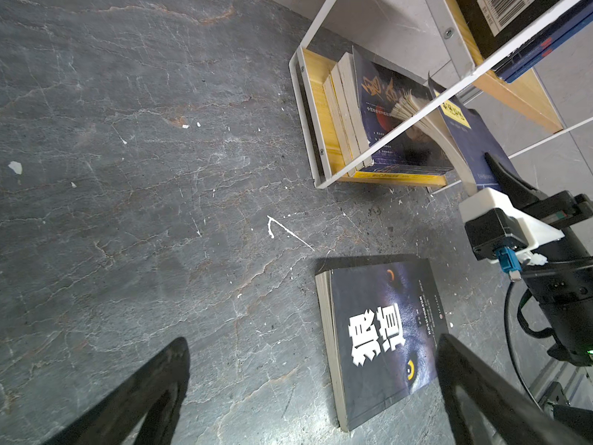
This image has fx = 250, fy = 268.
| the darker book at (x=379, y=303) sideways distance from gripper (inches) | 3.2 right |
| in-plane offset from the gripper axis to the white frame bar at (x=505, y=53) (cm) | 13.4 right and 10.3 up |
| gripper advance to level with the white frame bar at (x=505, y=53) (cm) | 13.9 |
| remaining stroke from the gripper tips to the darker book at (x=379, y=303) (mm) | 164 |
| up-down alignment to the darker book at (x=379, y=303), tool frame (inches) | 5.6 down |
